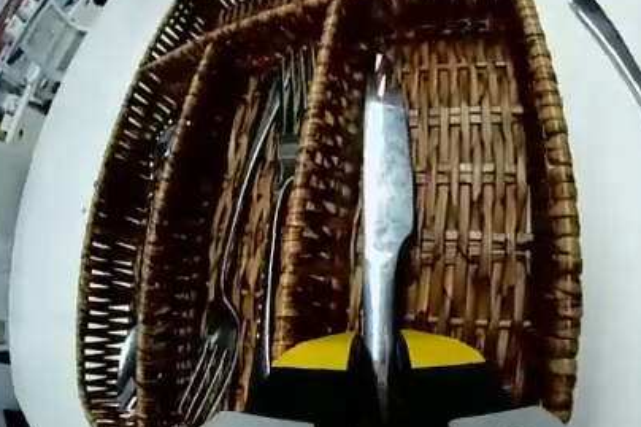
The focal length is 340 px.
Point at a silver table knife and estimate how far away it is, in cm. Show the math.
Position in the image: (387, 178)
Edge pixels: (364, 236), (408, 236)
Span in pixels = 408 - 364 = 44 px
Actual span ≈ 1.7 cm
Depth = focal length · actual span / span in pixels = 340 · 1.7 / 44 = 13.1 cm
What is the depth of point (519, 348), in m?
0.106
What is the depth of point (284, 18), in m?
0.153
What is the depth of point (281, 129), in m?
0.176
